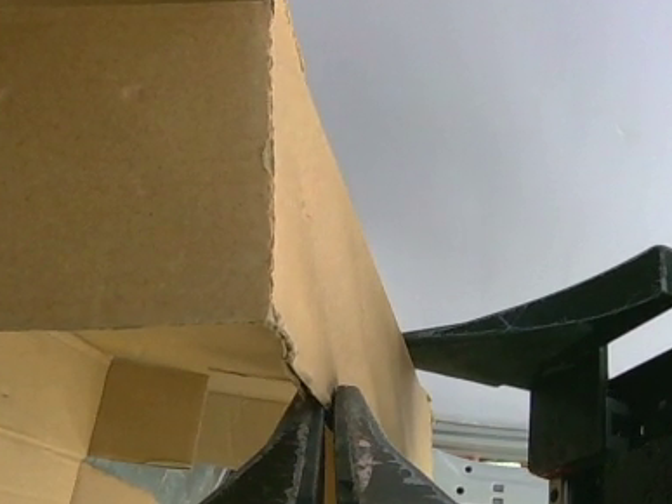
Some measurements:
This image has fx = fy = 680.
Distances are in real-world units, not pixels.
distance the spot at (492, 44) to the spot at (478, 115): 3 inches
the spot at (89, 37) depth estimate: 5 inches
more distant: the spot at (546, 92) or the spot at (617, 277): the spot at (546, 92)
the spot at (228, 391) depth (from camera): 15 inches
the spot at (492, 44) depth from viewpoint: 26 inches
